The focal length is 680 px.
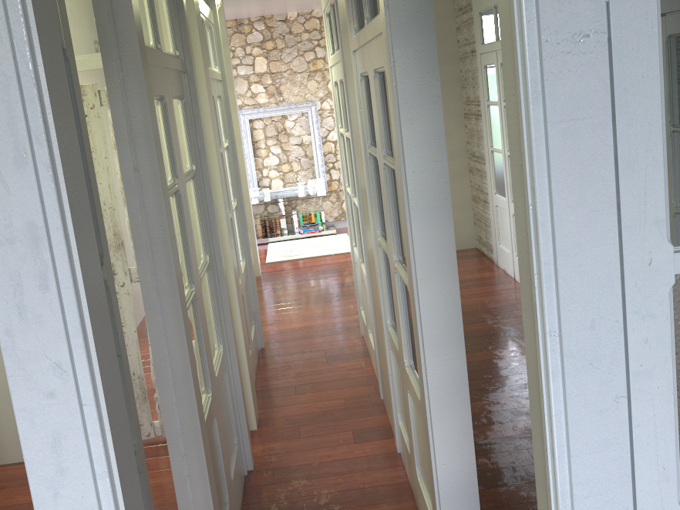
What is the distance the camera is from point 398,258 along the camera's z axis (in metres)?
2.82

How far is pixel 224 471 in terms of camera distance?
299 centimetres

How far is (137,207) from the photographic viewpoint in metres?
2.14

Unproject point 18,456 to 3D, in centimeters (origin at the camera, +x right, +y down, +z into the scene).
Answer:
(-188, 118, 405)

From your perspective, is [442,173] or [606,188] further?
[442,173]

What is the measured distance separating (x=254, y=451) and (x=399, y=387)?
1022 millimetres

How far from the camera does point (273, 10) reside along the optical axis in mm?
8409

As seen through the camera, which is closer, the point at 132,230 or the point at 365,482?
the point at 132,230

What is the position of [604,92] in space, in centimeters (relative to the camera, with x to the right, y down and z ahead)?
(37, -23, 96)

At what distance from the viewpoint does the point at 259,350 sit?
5374 mm

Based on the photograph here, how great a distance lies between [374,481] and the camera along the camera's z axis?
3.47m

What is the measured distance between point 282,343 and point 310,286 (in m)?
1.54

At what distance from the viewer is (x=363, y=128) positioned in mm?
3293

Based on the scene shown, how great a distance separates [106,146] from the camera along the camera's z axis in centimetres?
370

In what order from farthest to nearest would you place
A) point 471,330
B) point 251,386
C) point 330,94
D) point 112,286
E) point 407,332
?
point 330,94 > point 471,330 > point 251,386 > point 407,332 > point 112,286

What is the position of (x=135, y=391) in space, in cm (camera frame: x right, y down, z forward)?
(-120, 80, 404)

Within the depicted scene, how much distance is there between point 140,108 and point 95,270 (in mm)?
1133

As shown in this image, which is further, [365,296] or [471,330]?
[471,330]

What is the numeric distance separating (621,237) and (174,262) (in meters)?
1.51

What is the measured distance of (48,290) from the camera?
0.97 m

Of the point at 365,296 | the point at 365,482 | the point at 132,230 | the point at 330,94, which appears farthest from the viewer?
the point at 330,94

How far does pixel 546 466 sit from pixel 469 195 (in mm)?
6561

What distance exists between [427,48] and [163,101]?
109cm
